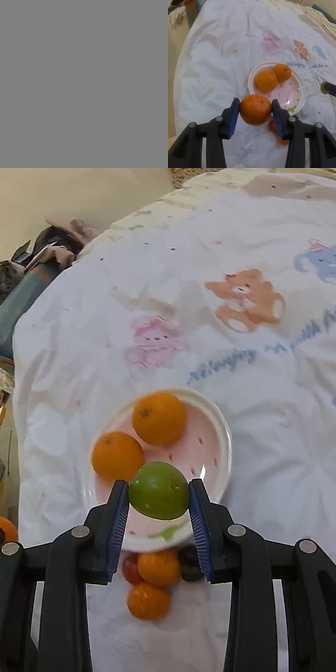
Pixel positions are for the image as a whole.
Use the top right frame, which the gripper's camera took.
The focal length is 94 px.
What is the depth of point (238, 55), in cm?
32.2
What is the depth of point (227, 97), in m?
0.240
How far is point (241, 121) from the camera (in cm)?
21.7
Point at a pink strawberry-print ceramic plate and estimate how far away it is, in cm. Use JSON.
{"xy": [297, 92], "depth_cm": 30.0}
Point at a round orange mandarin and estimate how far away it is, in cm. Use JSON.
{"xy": [255, 109], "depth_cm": 9.7}
